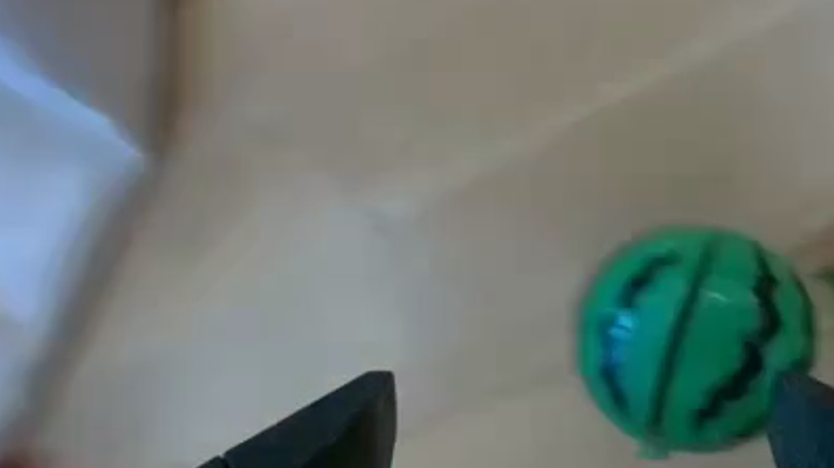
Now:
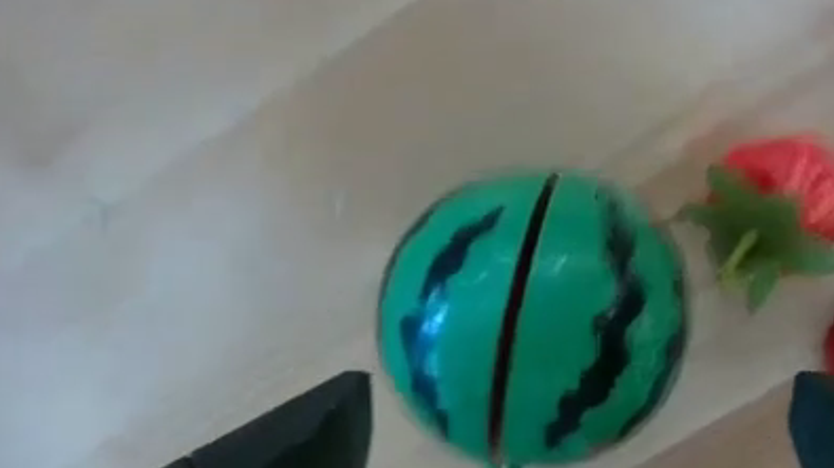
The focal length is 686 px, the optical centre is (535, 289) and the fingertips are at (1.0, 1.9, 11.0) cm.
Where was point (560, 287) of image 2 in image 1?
[718, 309]
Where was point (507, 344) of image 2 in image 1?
[675, 346]
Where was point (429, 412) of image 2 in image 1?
[609, 390]
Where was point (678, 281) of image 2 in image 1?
[808, 322]
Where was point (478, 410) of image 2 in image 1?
[645, 391]
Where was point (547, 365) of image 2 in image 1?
[702, 363]
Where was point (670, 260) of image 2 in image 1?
[802, 304]
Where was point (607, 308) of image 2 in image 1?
[752, 330]
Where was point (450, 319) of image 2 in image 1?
[635, 323]
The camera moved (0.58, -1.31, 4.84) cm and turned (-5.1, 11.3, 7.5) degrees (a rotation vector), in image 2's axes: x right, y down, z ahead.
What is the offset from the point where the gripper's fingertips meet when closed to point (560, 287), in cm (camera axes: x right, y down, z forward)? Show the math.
Match in image 1: (718, 309)
Lens distortion: small
Without the rotation = (718, 309) rotated by (5.1, -11.3, -7.5) degrees = (576, 234)
Disparity in y = 234 - 287 = -53 px
Pixels from centre = 234 - 289 = -55 px
Depth = (focal length · move down - pixels from centre · move ahead) / disparity = (686 · (-1.31) - (-55) · 4.84) / (-53) = (-898.66 - (-266.2)) / (-53) = -632.46 / (-53) = 11.9 cm
Right of the camera = (x - centre x) · depth / focal length = (560 - 535) · 11.9 / 686 = 0.4 cm
Down from the camera = (y - centre y) · depth / focal length = (287 - 289) · 11.9 / 686 = 0.0 cm
Offset = (right, down, depth) - fingertips = (0.4, 0.0, 11.9) - (1.0, 1.9, 11.0) = (-0.6, -1.9, 0.9) cm
If I closed now, would that point be between the fingertips? no
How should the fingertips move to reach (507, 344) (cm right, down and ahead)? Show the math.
Match in image 1: (675, 346)
Lens distortion: small
Without the rotation = (675, 346) rotated by (5.1, -11.3, -7.5) degrees = (540, 275)
Disparity in y = 275 - 344 = -69 px
Pixels from centre = 275 - 289 = -14 px
Depth = (focal length · move down - pixels from centre · move ahead) / disparity = (686 · (-1.31) - (-14) · 4.84) / (-69) = (-898.66 - (-67.76)) / (-69) = -830.9 / (-69) = 12.0 cm
Right of the camera = (x - centre x) · depth / focal length = (507 - 535) · 12.0 / 686 = -0.5 cm
Down from the camera = (y - centre y) · depth / focal length = (344 - 289) · 12.0 / 686 = 1.0 cm
Offset = (right, down, depth) - fingertips = (-0.5, 1.0, 12.0) - (1.0, 1.9, 11.0) = (-1.5, -0.9, 1.0) cm
If I closed now, would that point be between the fingertips? maybe
